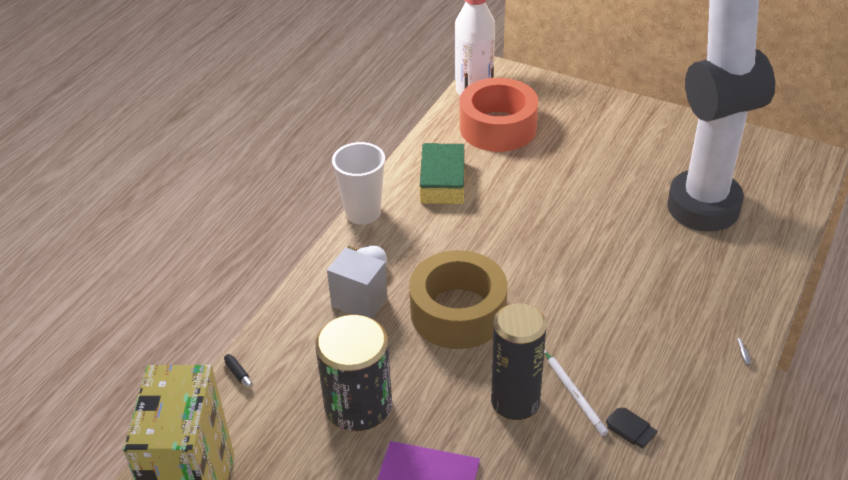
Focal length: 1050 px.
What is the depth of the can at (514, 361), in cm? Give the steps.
True size: about 5.1 cm
Opposite edges: (492, 360), (542, 364)
Size in the image = sqrt((542 - 492)^2 + (364 - 360)^2) = 50 px
Distance = focal length * true size / size in the image = 1050 * 5.1 / 50 = 107.1 cm
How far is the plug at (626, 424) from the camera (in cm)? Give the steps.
True size: about 4.8 cm
Opposite edges: (611, 414), (650, 440)
Size in the image = sqrt((650 - 611)^2 + (440 - 414)^2) = 47 px
Distance = focal length * true size / size in the image = 1050 * 4.8 / 47 = 107.2 cm
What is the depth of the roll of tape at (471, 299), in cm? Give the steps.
True size: about 10.9 cm
Opposite edges: (410, 299), (506, 299)
Size in the image = 506 - 410 = 96 px
Distance = focal length * true size / size in the image = 1050 * 10.9 / 96 = 119.2 cm
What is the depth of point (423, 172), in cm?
137.7
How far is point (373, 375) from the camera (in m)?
1.061
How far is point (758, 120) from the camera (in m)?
1.628
